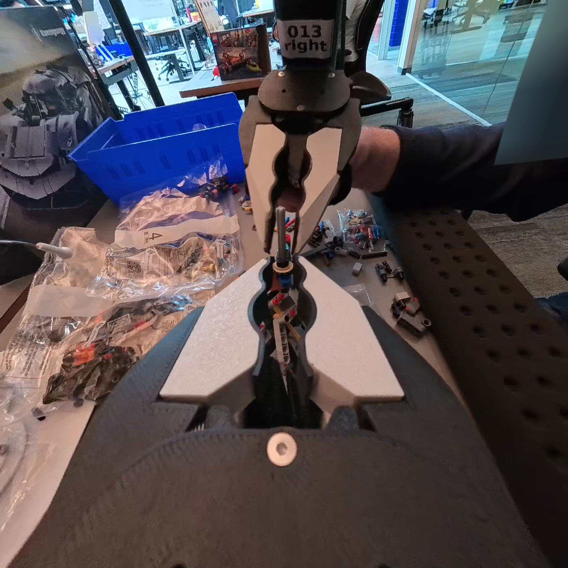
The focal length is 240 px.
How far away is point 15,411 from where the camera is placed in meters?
0.22

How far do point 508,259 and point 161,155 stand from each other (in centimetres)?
151.6

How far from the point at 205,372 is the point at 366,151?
0.28 m

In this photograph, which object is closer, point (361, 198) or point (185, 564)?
point (185, 564)

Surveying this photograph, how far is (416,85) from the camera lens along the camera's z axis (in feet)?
9.99

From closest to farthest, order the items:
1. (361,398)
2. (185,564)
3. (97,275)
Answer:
(185,564) < (361,398) < (97,275)

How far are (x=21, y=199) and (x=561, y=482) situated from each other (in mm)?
625

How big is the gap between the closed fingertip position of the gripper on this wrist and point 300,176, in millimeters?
101

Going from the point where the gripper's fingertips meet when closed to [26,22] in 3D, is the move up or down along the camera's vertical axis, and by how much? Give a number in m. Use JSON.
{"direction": "up", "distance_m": 0.388}

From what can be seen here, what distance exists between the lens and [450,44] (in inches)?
127.37

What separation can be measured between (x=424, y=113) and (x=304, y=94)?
10.175 feet

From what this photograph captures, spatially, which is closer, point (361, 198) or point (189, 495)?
point (189, 495)

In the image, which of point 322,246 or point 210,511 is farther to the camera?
point 322,246

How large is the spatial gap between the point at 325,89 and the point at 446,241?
0.21 metres

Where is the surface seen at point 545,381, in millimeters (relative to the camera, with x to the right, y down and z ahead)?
(194, 72, 177)

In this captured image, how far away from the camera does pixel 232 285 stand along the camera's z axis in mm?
107

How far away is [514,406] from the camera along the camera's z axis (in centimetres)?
16.8

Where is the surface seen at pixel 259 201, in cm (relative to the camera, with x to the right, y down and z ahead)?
(-1.7, -5.7, 16.6)

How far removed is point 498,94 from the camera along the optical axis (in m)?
2.48

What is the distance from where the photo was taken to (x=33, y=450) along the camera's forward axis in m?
0.20

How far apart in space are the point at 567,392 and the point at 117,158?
1.976 ft

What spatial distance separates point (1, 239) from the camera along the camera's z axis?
32.0 cm

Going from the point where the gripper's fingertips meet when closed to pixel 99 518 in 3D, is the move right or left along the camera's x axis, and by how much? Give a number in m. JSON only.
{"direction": "left", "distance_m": 0.032}

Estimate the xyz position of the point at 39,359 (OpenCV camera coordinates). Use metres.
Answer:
(-0.249, 0.077, 0.243)

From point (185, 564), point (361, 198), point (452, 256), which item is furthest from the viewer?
point (361, 198)

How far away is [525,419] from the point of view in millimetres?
163

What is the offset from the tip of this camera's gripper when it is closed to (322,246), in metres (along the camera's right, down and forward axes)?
(0.050, -0.034, 0.163)
